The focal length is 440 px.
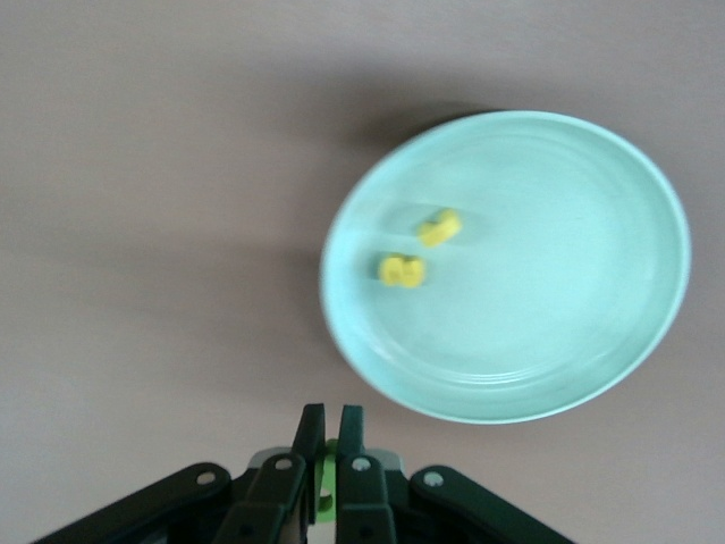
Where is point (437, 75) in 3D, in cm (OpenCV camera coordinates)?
(3.8, -10.0, 22.2)

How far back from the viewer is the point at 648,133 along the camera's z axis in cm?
22.5

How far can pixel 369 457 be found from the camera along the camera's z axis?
120 mm

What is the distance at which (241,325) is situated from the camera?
30.5 centimetres

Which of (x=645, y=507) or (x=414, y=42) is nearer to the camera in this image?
(x=414, y=42)

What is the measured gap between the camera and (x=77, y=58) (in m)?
0.23

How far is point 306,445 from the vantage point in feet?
0.42

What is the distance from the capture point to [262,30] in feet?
0.72

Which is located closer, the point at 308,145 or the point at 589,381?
the point at 308,145

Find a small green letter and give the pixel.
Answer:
(327,482)

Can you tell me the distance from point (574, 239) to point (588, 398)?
0.334 feet

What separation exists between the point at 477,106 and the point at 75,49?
0.705ft

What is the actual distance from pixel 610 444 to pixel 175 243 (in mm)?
342

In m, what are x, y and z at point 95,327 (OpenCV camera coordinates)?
(-0.194, 0.040, 0.317)

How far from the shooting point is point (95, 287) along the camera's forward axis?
0.990 feet

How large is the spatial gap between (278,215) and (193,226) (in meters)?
0.06

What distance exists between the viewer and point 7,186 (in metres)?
0.27
